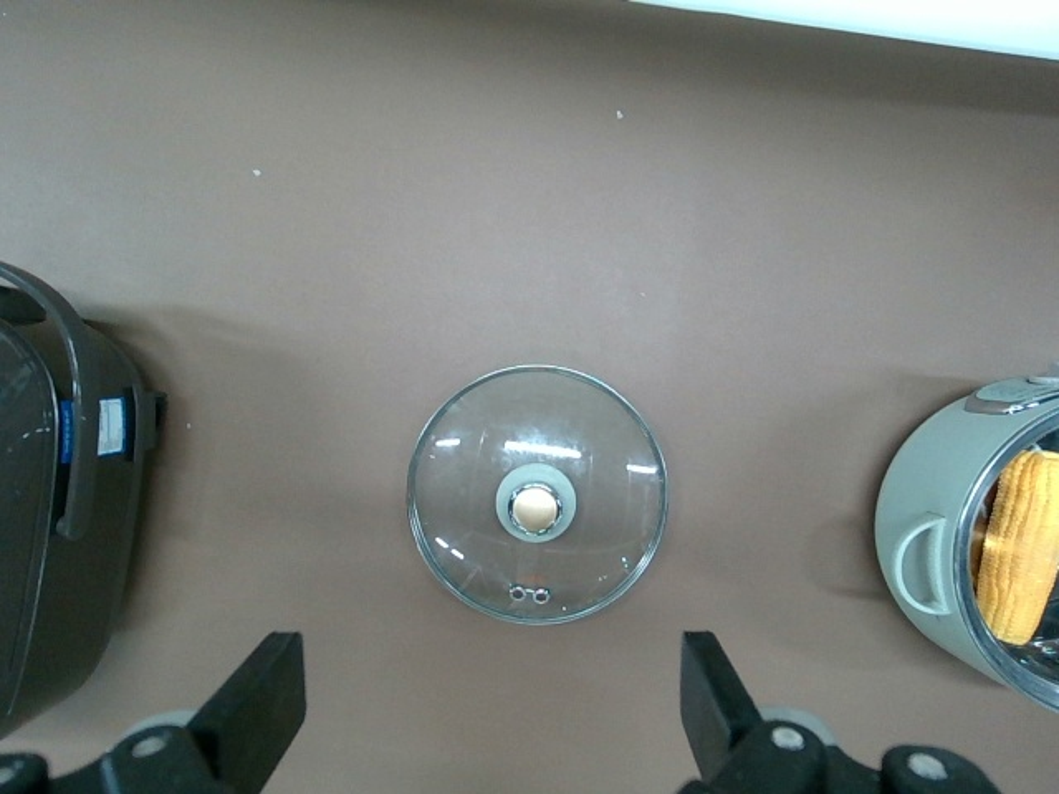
From this vantage point, how far off is the corn?
51 cm.
What's the camera depth reading for the pot?
49 cm.
Measure the width of the lid from the image.
24 cm.
Give the 3D distance separating the lid @ x=470, y=497 and the pot @ x=927, y=554.
38 cm.
How far does the lid lie from the point of view of this shot?
60 cm.
